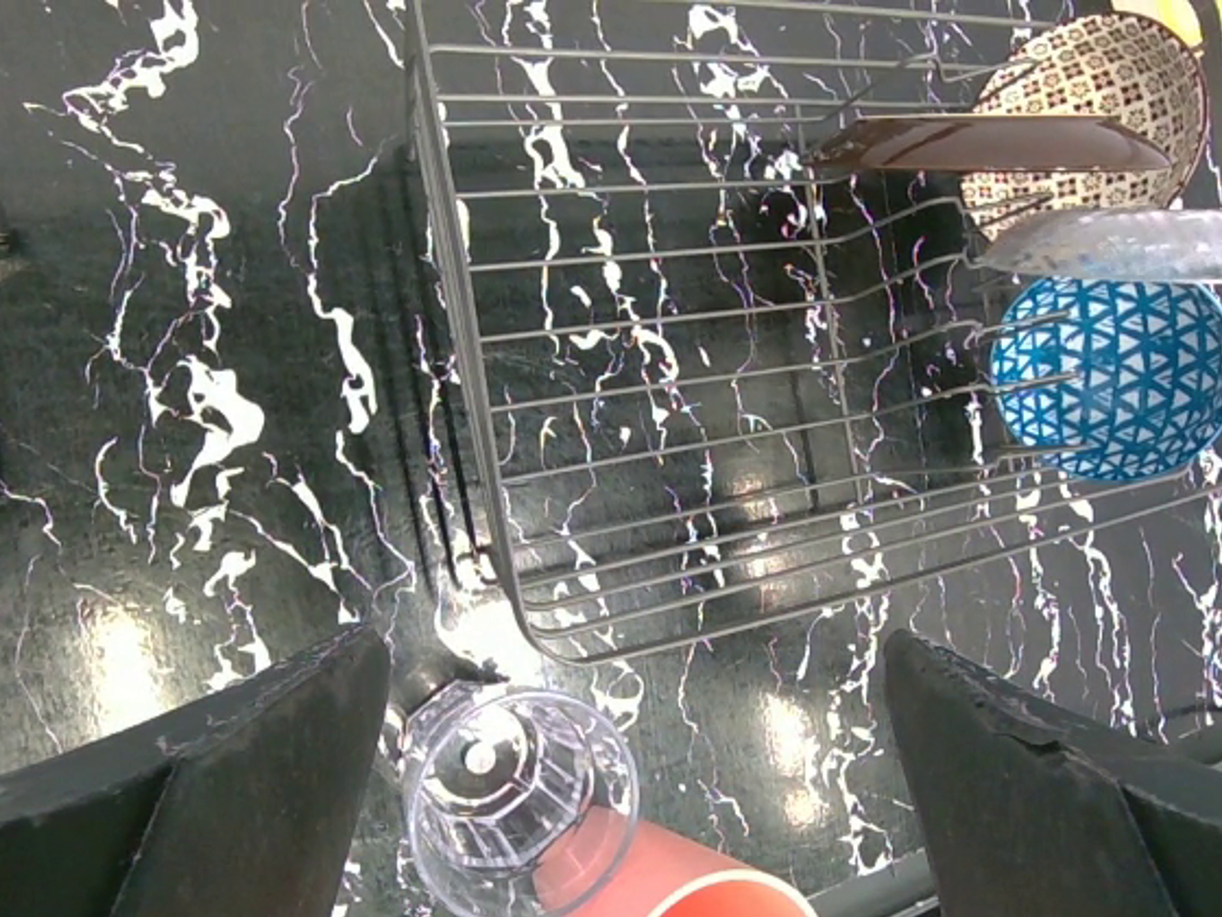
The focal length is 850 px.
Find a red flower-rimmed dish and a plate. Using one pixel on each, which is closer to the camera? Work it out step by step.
Red flower-rimmed dish: pixel (989, 149), depth ≈ 33.3 cm
Plate: pixel (1170, 243), depth ≈ 25.2 cm
Depths: 25.2 < 33.3
Closer: plate
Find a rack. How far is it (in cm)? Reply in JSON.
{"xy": [712, 394], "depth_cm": 43.0}
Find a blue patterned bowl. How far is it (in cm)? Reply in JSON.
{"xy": [1118, 376], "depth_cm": 46.6}
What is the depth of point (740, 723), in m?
0.435
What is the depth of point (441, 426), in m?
0.375
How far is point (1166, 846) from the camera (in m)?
0.071
